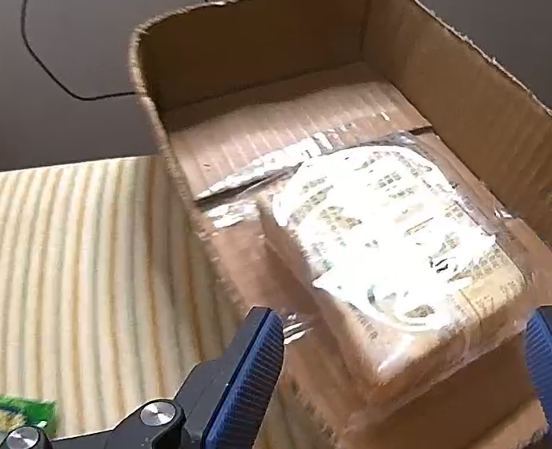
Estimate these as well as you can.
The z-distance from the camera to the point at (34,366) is 19cm.
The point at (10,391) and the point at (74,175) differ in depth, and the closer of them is the point at (10,391).
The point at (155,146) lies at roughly 63cm from the camera.
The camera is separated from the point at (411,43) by 28cm.
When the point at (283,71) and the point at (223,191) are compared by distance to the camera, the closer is the point at (223,191).
